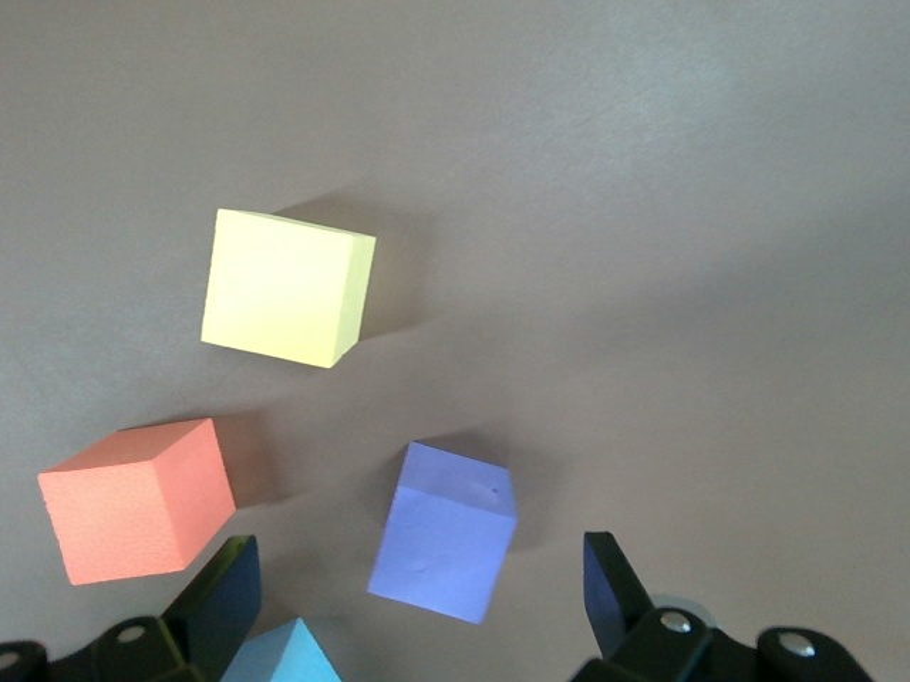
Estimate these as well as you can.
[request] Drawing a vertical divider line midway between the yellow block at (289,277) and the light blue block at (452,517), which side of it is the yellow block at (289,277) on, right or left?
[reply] left
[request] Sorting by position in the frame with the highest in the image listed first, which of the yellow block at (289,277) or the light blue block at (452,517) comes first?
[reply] the yellow block
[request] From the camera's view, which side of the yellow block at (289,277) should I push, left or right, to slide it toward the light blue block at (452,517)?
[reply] left
